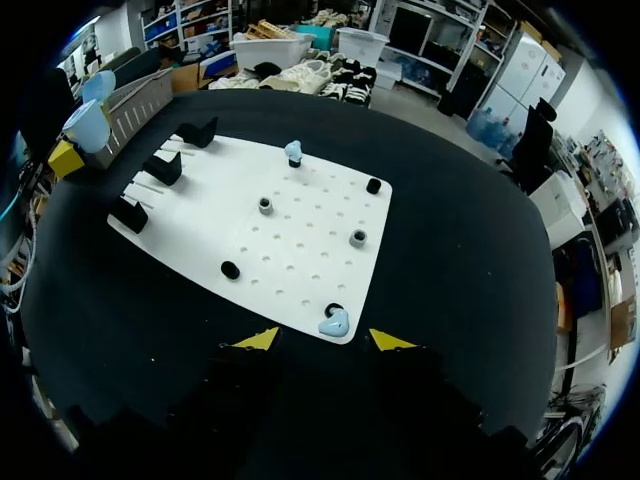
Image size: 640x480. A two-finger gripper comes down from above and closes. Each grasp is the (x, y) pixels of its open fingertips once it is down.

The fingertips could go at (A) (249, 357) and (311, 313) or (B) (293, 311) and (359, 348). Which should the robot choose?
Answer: B

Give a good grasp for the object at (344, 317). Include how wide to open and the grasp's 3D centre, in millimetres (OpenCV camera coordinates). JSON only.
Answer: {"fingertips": [[314, 306], [347, 347]], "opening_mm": 36, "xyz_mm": [4, 51, 135]}

